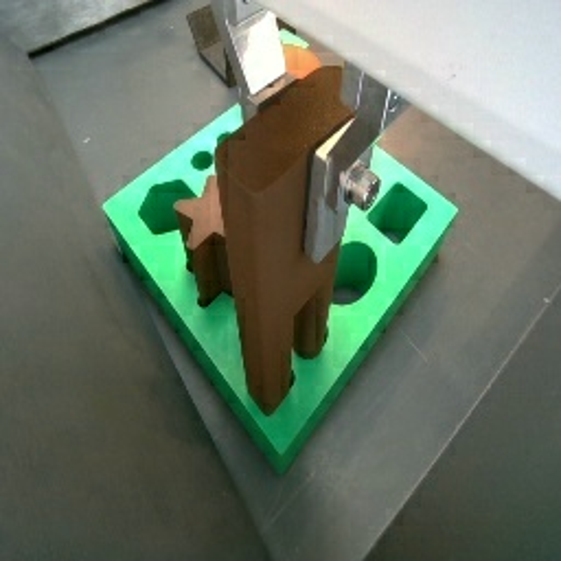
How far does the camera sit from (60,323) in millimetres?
236

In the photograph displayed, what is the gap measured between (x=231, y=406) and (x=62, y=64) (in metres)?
0.48

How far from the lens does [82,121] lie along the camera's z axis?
0.44 m

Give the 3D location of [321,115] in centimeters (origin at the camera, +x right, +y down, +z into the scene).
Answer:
(1.9, -5.0, 13.5)

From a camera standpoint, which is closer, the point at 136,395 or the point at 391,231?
the point at 136,395

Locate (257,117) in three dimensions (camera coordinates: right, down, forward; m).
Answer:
(-0.006, -0.048, 0.133)

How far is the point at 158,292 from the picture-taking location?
0.929ft

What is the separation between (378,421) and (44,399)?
0.23 meters

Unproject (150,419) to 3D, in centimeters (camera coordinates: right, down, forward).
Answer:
(-8.6, 7.1, 23.6)

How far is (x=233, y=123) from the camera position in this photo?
360mm

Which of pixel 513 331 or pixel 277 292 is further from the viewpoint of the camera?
pixel 513 331

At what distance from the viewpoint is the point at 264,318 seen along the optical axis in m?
0.17

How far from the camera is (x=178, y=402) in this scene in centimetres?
26.6

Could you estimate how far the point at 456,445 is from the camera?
0.26 metres

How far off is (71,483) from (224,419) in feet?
0.39

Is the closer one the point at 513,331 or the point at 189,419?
the point at 189,419

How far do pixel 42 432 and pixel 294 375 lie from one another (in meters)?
0.15

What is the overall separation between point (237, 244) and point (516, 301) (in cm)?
30.7

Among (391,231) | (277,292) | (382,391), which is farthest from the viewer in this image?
(391,231)

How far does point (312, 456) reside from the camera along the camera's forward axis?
264 mm

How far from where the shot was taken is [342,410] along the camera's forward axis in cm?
27.9

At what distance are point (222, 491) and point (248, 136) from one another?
18.8cm

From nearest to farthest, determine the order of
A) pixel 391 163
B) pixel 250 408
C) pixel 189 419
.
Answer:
pixel 250 408
pixel 189 419
pixel 391 163
